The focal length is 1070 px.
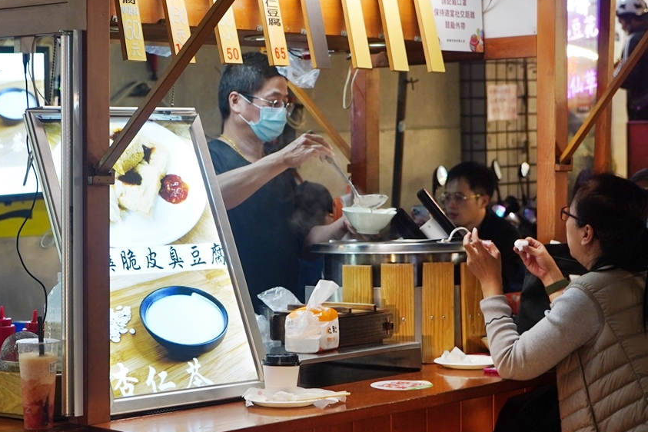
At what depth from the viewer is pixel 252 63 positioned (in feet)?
15.8

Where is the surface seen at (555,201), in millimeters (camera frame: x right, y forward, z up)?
(1063, 4958, 65)

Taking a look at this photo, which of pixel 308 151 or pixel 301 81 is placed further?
pixel 301 81

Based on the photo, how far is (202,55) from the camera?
7.08 m

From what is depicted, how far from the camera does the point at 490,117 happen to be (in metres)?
8.89

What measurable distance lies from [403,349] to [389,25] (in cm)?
130

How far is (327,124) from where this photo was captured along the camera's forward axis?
5787mm

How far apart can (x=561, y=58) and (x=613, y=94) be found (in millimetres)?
376

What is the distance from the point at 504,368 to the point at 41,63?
13.9ft

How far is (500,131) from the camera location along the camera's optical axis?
9.00 m

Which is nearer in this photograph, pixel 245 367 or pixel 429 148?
pixel 245 367

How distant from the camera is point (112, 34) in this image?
4.36 metres

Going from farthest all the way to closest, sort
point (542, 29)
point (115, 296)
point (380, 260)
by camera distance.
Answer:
point (542, 29) > point (380, 260) > point (115, 296)

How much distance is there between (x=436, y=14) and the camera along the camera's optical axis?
5355 mm

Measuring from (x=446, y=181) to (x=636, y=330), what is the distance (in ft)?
8.26

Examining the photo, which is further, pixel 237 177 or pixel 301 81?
pixel 301 81

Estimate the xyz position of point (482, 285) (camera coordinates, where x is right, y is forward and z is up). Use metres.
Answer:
(0.55, 3.73, -0.24)

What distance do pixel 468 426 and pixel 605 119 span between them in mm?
2076

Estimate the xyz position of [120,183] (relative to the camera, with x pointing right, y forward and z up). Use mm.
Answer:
(-665, 3489, 107)

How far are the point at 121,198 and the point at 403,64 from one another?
1.30m

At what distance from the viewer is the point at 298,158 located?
4581mm

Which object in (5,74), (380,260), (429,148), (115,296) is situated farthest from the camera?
(429,148)

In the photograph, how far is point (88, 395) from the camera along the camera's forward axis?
301cm
